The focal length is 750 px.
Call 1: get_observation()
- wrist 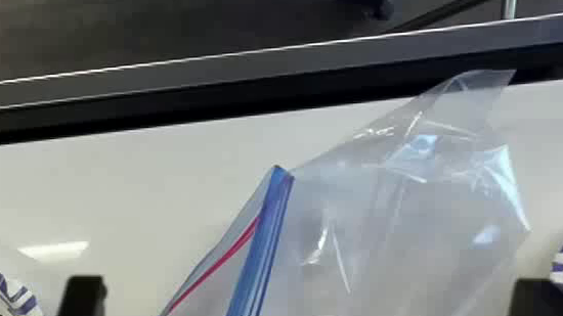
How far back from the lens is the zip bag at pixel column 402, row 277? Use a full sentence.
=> Measured from the camera, the zip bag at pixel column 402, row 277 is 47.1 cm away.
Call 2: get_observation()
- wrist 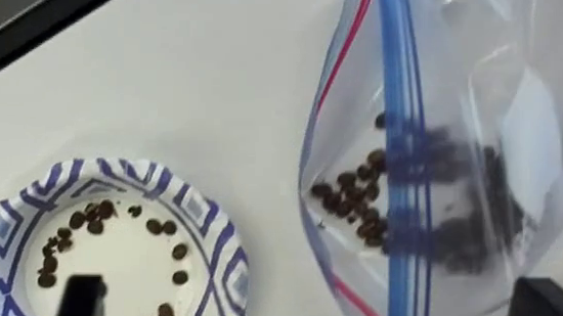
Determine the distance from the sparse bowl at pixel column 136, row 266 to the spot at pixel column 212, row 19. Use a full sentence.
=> As the crow flies, the sparse bowl at pixel column 136, row 266 to the spot at pixel column 212, row 19 is 14.2 cm.
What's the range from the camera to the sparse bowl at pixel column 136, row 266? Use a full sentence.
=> The camera is separated from the sparse bowl at pixel column 136, row 266 by 41.7 cm.
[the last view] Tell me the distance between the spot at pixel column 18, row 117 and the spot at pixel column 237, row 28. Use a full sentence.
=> From the spot at pixel column 18, row 117 to the spot at pixel column 237, row 28 it is 12.7 cm.
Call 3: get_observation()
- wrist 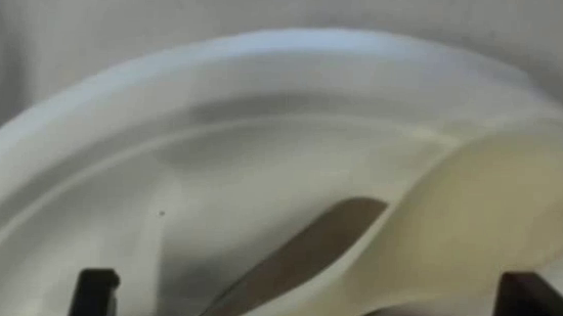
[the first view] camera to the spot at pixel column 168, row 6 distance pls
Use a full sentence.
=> As far as I can tell, the spot at pixel column 168, row 6 is 131.4 cm from the camera.
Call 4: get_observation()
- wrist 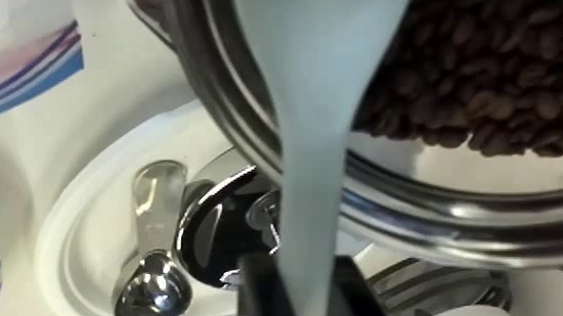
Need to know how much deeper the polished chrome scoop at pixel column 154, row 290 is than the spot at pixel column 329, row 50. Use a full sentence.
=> The depth of the polished chrome scoop at pixel column 154, row 290 minus the depth of the spot at pixel column 329, row 50 comes out to 26.9 cm.
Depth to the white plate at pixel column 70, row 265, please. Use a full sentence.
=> Along the camera's viewing axis, the white plate at pixel column 70, row 265 is 38.9 cm out.
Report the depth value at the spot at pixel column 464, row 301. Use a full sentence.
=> In this image, the depth of the spot at pixel column 464, row 301 is roughly 53.3 cm.
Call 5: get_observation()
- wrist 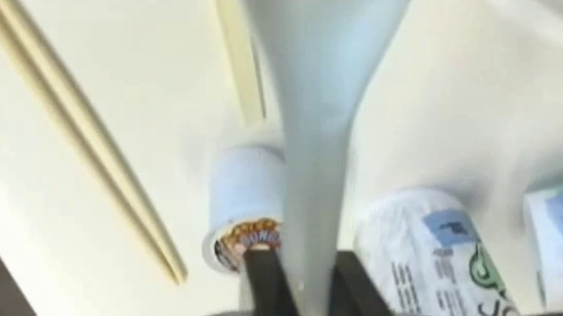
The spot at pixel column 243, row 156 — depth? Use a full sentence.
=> The distance from the camera to the spot at pixel column 243, row 156 is 35.0 cm.
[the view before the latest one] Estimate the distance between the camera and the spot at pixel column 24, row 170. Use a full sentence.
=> The camera is separated from the spot at pixel column 24, row 170 by 34.3 cm.
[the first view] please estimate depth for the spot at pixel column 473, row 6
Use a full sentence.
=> The camera sees the spot at pixel column 473, row 6 at a depth of 137.1 cm.
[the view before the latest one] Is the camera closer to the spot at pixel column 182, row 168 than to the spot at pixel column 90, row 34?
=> No.
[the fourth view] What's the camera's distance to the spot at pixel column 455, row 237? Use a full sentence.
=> The spot at pixel column 455, row 237 has a depth from the camera of 19.4 cm.
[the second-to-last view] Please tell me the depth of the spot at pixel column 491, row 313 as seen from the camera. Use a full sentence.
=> The spot at pixel column 491, row 313 sits 54.1 cm from the camera.
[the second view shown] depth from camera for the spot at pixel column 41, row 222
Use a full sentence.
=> The spot at pixel column 41, row 222 lies at roughly 39.9 cm from the camera.
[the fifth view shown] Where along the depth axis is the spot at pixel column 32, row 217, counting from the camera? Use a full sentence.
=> The spot at pixel column 32, row 217 sits 37.2 cm from the camera.
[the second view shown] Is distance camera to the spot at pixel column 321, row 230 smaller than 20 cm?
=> No.
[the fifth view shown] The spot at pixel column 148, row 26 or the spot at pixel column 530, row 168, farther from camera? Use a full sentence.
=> Of the pair the spot at pixel column 148, row 26 and the spot at pixel column 530, row 168, the one farther out is the spot at pixel column 530, row 168.
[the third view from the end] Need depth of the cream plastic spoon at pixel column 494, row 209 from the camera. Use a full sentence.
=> The z-distance from the camera to the cream plastic spoon at pixel column 494, row 209 is 16.8 cm.
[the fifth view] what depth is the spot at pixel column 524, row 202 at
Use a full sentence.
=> The depth at the spot at pixel column 524, row 202 is 41.1 cm.
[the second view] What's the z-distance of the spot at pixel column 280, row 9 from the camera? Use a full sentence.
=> The spot at pixel column 280, row 9 is at a depth of 40.7 cm.
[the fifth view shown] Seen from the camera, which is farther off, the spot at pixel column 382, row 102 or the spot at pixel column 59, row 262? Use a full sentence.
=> From the camera's viewpoint, the farther of the spot at pixel column 382, row 102 and the spot at pixel column 59, row 262 is the spot at pixel column 59, row 262.
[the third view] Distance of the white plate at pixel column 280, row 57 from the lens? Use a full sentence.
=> The white plate at pixel column 280, row 57 is at a depth of 15.3 cm.
